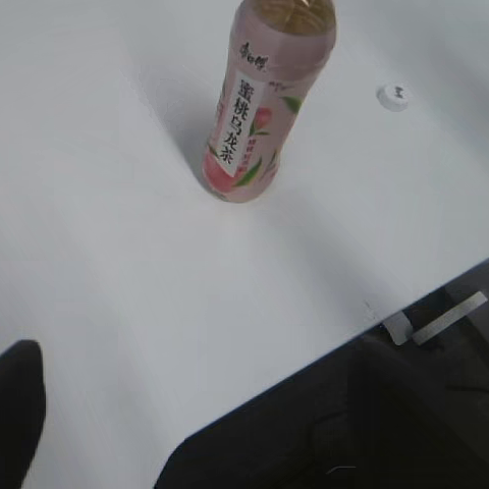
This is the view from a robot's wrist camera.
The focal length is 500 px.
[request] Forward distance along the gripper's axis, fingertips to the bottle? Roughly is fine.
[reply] 23 cm
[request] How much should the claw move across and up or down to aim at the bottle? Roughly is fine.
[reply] 5 cm right; 3 cm up
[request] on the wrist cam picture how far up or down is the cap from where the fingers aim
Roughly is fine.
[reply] 2 cm up
